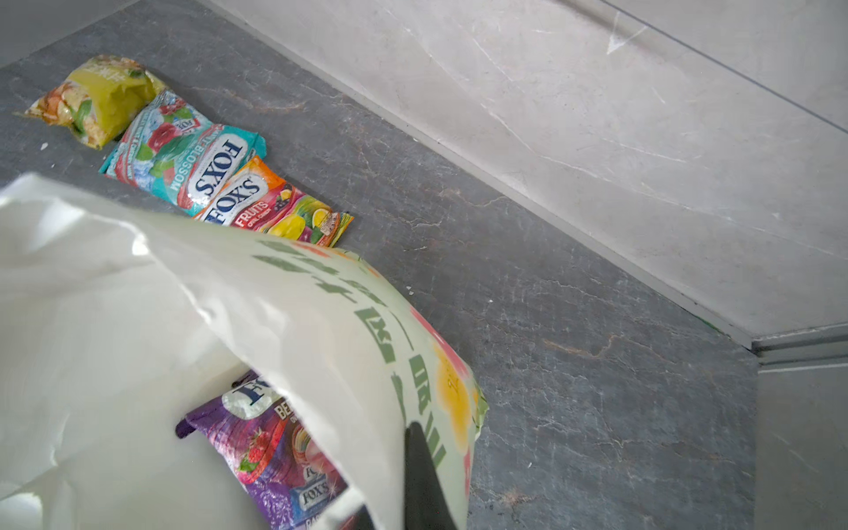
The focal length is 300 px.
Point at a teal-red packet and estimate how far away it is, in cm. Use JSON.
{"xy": [178, 155], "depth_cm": 35.8}
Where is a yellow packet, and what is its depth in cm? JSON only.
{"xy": [104, 92], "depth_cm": 35.2}
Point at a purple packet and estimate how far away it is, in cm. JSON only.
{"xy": [243, 418], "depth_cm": 22.4}
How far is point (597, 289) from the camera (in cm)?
41.7
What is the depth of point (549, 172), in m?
0.423
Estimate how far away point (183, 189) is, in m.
0.353
